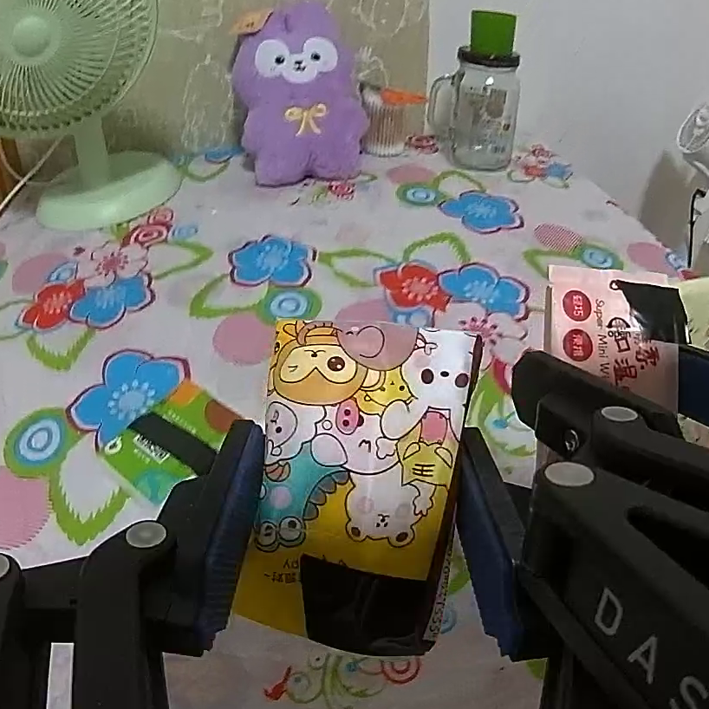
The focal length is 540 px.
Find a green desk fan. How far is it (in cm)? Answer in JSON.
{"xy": [48, 56], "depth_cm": 35.7}
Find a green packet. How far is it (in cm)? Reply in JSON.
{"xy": [165, 442], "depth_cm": 26.2}
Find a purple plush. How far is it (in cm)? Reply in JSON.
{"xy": [299, 95], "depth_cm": 53.5}
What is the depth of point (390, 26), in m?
0.621
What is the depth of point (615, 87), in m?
0.724
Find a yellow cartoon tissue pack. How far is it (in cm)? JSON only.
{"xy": [364, 455], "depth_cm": 10.7}
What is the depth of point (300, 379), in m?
0.116
